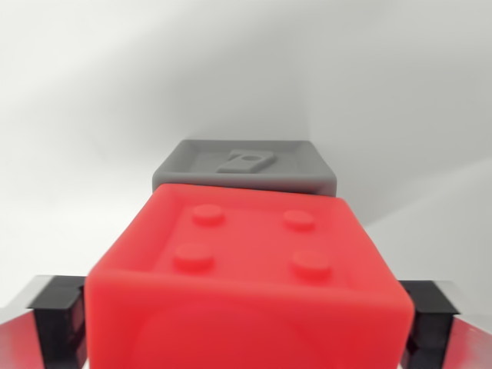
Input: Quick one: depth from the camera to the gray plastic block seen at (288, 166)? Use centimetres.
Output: 13.3
